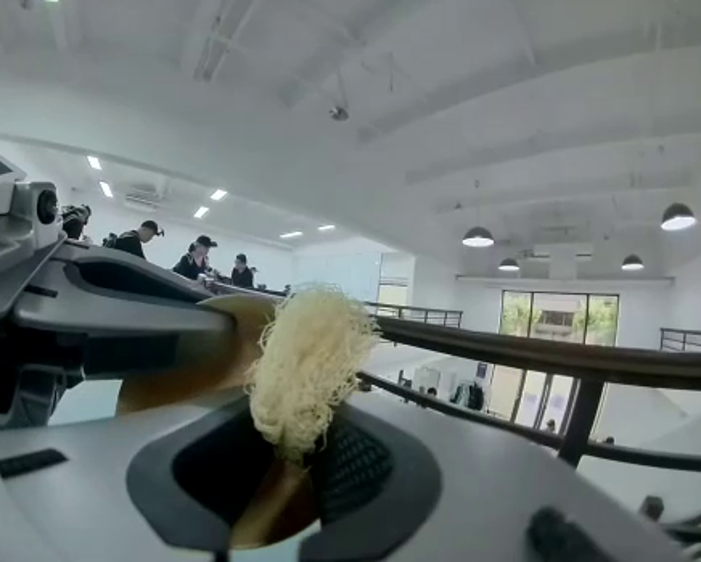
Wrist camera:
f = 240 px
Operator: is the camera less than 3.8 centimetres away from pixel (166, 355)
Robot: no
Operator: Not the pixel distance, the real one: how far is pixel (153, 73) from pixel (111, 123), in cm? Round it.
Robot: about 80 centimetres
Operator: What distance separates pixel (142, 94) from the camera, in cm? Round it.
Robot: about 162 centimetres
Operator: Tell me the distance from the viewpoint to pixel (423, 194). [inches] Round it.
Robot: about 207 inches
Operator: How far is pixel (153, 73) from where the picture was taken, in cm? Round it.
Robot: about 163 centimetres
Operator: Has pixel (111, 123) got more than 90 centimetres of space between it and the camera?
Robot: yes
